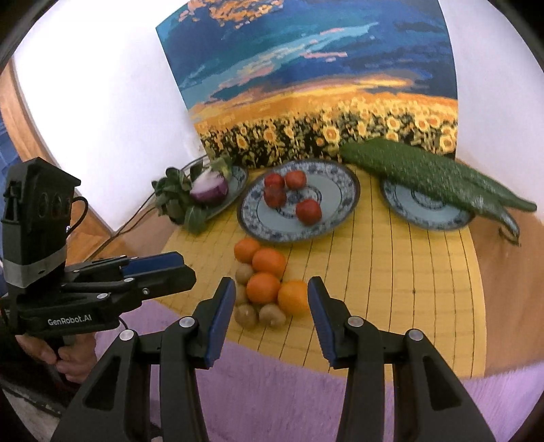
Assuming the long green cucumber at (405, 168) and the cut red onion were identical in real size, which would cover more pixels, the cut red onion or the long green cucumber?
The long green cucumber
First claim: the long green cucumber is closer to the camera than the cut red onion. Second claim: the cut red onion is closer to the camera than the long green cucumber. Which should be rejected, the second claim or the first claim?
The second claim
Someone directly in front of the camera, looking back at it, wants to face the long green cucumber. Should they turn left or right?
Left
In the camera image, is it false that the long green cucumber isn't on the cut red onion's right?
Yes
